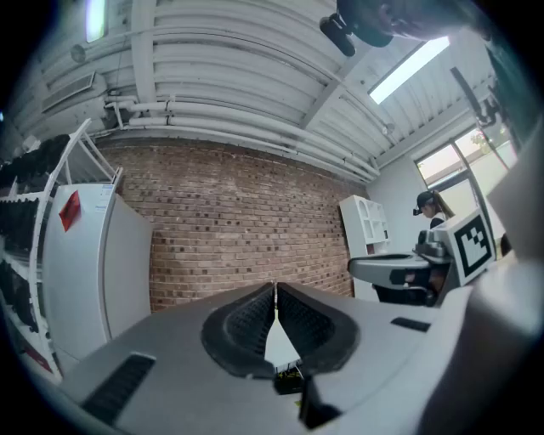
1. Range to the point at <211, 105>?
0.9m
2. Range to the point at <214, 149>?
1.3m
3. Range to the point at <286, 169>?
1.6m
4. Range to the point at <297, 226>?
1.4m
